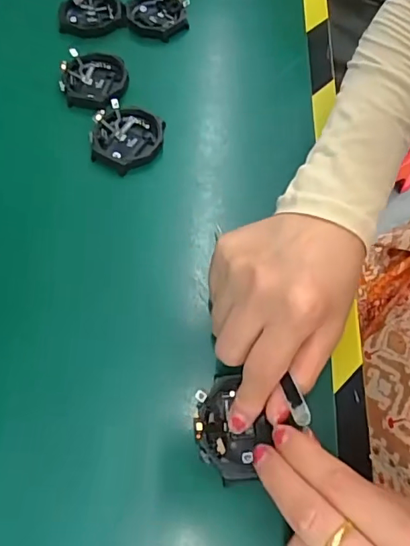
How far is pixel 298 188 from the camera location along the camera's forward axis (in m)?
0.28

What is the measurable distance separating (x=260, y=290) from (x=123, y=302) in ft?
0.39

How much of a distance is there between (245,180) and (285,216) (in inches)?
2.91

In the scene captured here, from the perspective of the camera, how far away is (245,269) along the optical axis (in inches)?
9.81

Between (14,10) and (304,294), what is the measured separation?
0.49 metres

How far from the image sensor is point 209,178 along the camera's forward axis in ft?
1.10

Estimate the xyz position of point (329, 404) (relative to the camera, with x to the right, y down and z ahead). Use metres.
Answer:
(0.070, 0.070, 0.275)

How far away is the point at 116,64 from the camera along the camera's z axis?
14.64 inches

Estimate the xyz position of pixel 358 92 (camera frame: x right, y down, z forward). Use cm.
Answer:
(9.8, -11.6, 29.3)

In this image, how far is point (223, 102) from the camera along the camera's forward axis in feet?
1.20

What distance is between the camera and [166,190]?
0.33 meters

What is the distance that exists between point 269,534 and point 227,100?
286 mm

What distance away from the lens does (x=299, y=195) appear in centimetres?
27.7

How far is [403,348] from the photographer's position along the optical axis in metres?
0.38

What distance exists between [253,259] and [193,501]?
0.13 metres

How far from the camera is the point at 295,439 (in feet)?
0.78

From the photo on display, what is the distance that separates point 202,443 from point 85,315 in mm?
119

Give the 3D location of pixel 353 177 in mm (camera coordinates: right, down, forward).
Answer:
(86, -57, 270)
